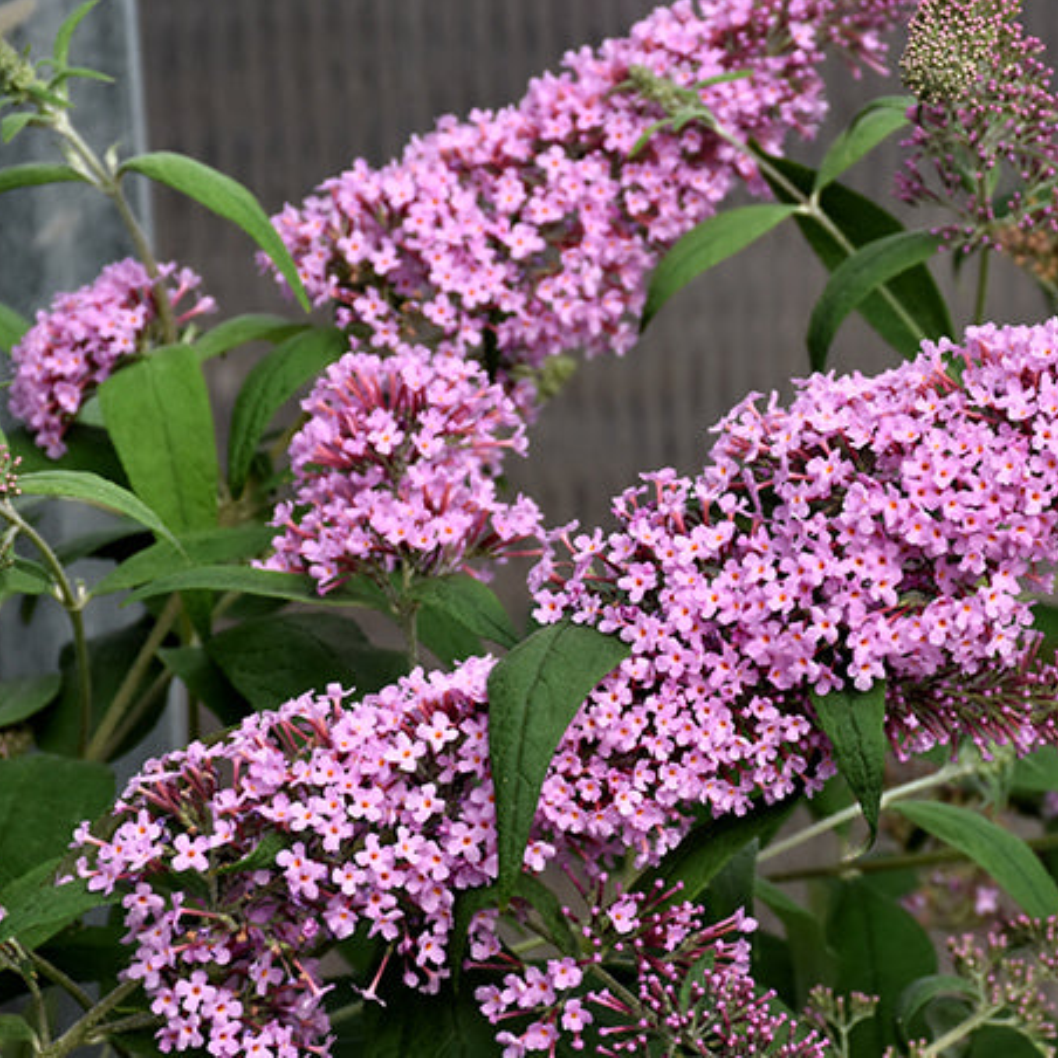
### Give me the depth of the green leaf at x=537, y=722.
a: 4.9 inches b: 10.0 inches c: 20.6 inches
c

### Straight-line distance, the pink flower cluster at x=614, y=155 to the green leaf at x=537, y=722?
a: 4.6 inches b: 2.4 inches c: 8.8 inches d: 1.3 inches
c

